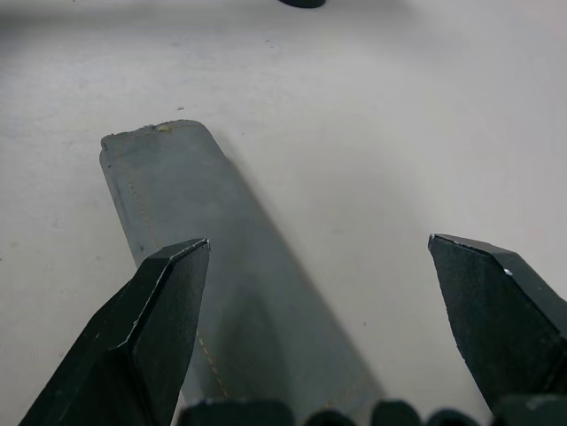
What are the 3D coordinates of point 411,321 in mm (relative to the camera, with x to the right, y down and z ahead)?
(34, 28, 88)

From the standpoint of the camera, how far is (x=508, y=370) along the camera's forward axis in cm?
6.5

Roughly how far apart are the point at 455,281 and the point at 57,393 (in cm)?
8.0

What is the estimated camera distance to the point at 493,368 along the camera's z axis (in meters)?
0.07

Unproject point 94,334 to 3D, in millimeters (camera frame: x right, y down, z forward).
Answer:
(-30, 20, 56)

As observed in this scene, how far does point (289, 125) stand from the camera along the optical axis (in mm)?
167

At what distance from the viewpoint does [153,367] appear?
0.06m

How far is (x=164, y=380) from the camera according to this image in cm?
6.5

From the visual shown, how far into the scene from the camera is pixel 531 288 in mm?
62

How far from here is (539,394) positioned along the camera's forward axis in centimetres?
5.5

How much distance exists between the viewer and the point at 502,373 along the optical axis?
66 millimetres

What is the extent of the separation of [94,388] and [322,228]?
0.302 ft

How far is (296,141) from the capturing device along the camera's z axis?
0.16 metres

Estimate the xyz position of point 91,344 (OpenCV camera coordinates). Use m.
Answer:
(-0.029, 0.021, 0.054)

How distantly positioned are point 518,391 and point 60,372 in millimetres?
77

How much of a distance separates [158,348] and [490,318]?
65 millimetres
